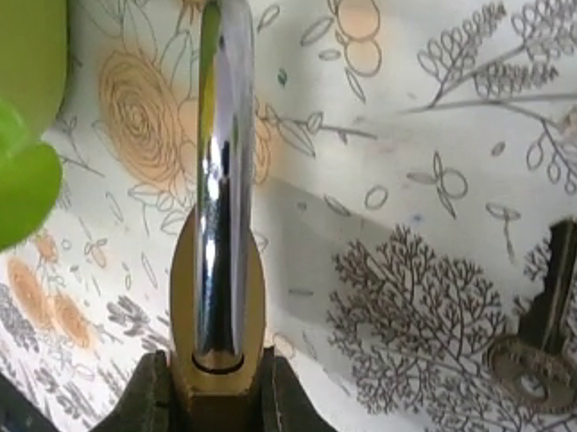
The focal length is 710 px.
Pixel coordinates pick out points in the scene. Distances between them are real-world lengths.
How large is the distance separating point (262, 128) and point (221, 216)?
7.4 centimetres

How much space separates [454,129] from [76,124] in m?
0.144

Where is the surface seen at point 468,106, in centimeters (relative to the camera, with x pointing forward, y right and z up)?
(12.9, 3.2, 1.9)

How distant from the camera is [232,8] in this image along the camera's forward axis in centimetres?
10.4

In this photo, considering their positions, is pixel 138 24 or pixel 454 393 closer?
pixel 454 393

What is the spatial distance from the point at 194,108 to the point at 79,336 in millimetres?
167

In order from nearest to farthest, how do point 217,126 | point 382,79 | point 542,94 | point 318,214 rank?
1. point 217,126
2. point 542,94
3. point 382,79
4. point 318,214

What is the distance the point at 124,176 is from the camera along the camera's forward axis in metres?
0.225

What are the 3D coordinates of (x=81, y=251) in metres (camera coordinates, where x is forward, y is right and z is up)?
(0.273, -0.082, -0.014)

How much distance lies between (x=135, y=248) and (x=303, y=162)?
0.317 ft

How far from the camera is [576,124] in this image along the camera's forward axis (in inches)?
4.61

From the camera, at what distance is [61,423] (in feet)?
1.290

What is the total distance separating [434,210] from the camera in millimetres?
144

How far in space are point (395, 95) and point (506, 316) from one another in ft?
0.158

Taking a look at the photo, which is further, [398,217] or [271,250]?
[271,250]

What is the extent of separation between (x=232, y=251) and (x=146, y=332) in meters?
0.171

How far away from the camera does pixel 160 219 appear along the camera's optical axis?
220 mm

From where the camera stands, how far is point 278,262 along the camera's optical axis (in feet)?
0.609

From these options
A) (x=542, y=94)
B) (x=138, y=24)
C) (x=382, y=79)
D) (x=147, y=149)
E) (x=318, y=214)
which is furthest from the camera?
(x=147, y=149)

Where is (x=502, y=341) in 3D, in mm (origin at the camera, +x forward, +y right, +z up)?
(144, 43, -25)

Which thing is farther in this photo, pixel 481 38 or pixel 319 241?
pixel 319 241

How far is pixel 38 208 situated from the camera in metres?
0.099

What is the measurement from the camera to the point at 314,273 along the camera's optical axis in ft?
0.582
